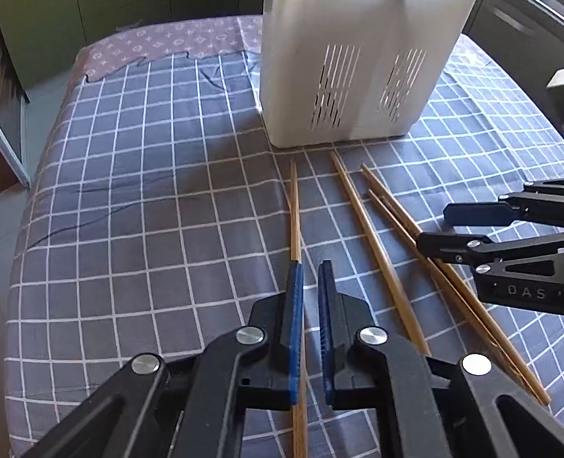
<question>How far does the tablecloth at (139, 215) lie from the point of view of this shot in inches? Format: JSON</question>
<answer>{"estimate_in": 8.7}</answer>
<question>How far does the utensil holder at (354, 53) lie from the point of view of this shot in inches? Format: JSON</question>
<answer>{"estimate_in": 7.3}</answer>
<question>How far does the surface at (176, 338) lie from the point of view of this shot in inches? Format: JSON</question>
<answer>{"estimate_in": 7.1}</answer>
